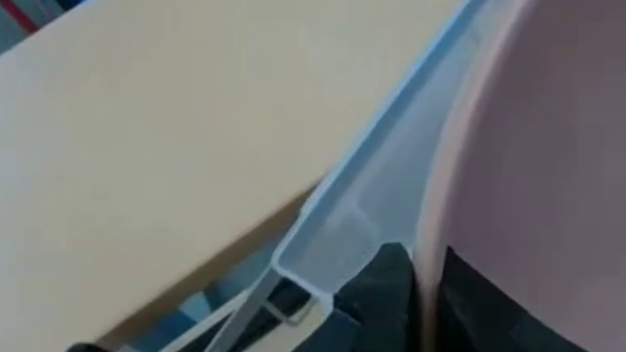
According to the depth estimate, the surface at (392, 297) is 8.0 centimeters from the camera.
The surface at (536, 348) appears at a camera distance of 6.2 centimeters.
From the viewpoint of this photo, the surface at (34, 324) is 47.2 centimeters away.
